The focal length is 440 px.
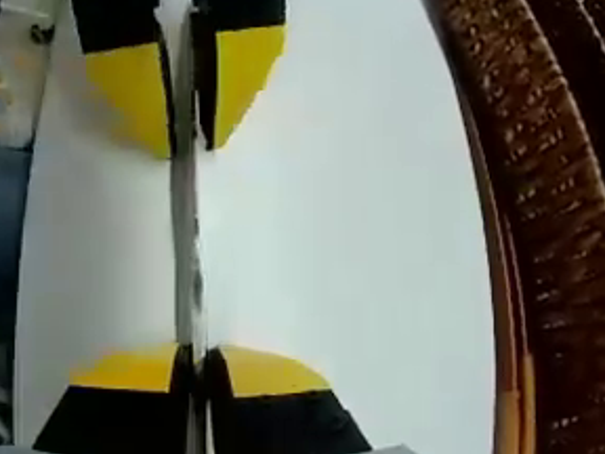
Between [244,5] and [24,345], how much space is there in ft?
0.375

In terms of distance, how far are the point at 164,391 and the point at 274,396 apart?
22mm

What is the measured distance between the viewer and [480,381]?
0.159 meters

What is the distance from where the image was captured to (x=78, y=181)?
0.416 feet

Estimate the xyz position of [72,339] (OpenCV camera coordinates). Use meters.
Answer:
(-0.063, 0.034, 0.113)

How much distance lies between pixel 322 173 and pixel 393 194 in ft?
0.100

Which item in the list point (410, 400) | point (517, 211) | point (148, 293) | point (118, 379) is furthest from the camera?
point (517, 211)

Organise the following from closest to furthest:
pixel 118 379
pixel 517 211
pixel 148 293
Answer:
pixel 118 379
pixel 148 293
pixel 517 211

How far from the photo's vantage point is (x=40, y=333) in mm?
109

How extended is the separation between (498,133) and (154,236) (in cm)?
15.7

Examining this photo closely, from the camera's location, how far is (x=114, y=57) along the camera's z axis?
100mm

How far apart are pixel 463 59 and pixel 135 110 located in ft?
0.555

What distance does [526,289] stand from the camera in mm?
173

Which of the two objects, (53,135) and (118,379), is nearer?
(118,379)

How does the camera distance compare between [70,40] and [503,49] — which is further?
[503,49]

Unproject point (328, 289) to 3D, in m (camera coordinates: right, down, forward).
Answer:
(0.009, 0.020, 0.148)

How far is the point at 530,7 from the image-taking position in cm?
24.7

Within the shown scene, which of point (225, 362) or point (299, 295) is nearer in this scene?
point (225, 362)

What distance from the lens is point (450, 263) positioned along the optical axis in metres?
0.169

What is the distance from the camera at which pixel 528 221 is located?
0.581 feet

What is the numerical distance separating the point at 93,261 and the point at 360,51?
143 mm

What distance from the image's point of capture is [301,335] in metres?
0.139

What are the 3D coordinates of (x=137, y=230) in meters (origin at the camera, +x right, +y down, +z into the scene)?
(-0.050, 0.002, 0.130)
